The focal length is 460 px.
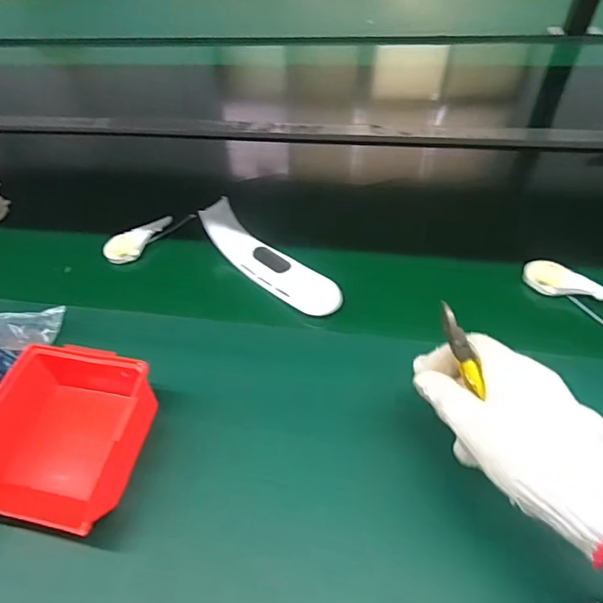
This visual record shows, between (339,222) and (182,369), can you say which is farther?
(339,222)

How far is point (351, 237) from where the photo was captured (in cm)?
104.1

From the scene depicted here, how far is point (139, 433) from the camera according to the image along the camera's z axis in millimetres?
404

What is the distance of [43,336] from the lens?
1.567 ft

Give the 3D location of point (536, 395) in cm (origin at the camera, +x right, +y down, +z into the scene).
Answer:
(16.1, 6.3, 33.9)

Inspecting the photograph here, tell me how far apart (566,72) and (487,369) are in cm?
106.9

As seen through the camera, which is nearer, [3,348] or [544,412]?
[544,412]

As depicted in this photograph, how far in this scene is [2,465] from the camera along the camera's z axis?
392 millimetres

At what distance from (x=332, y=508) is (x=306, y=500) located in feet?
0.092

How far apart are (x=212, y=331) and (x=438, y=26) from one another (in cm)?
239.0

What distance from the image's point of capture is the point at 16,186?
0.674 meters

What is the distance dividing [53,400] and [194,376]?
0.156 metres

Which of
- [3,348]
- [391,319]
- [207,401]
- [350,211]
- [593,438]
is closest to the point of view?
[593,438]

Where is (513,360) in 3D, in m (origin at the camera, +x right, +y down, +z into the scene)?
(0.150, 0.040, 0.350)

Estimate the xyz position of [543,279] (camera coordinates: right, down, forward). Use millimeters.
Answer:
(274, -27, 550)

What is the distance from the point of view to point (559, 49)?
1083 millimetres

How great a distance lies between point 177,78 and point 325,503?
219.6cm

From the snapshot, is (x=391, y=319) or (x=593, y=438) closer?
(x=593, y=438)

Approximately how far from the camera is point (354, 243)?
3.431ft

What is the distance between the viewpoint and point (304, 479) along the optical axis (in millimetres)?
529

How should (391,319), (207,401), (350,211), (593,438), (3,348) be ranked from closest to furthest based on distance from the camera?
(593,438) < (3,348) < (207,401) < (391,319) < (350,211)

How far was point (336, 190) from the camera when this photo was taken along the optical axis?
99.7 centimetres

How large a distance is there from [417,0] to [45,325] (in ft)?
7.967
